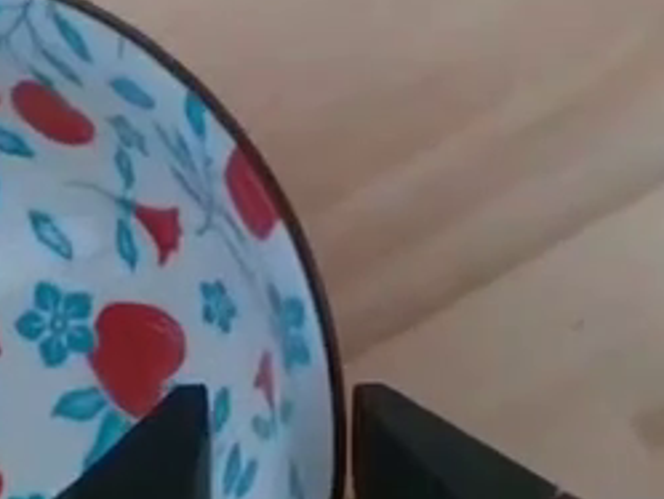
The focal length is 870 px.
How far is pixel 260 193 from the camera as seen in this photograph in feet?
0.332

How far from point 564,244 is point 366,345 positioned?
3.7 centimetres

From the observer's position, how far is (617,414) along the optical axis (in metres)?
0.149

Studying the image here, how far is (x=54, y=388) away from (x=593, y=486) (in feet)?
0.310

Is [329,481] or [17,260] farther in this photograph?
[17,260]

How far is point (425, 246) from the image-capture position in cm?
15.2

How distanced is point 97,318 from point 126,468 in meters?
0.078

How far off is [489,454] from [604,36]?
0.091 metres

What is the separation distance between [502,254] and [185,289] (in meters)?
0.054

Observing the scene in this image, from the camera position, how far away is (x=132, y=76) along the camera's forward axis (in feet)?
0.359

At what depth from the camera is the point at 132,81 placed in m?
0.110

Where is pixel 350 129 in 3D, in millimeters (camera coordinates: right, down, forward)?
(3, -21, 154)

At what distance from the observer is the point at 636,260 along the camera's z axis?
5.88 inches

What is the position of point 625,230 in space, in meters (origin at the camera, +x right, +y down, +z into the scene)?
(0.047, -0.003, 0.150)

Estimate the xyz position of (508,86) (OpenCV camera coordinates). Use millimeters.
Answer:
(29, -27, 152)

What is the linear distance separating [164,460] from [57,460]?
8.1 centimetres

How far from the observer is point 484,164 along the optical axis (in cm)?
15.2

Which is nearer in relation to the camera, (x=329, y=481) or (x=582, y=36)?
(x=329, y=481)

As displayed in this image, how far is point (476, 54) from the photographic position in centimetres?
15.3

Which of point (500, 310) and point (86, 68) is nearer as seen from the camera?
point (86, 68)

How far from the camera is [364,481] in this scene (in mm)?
96
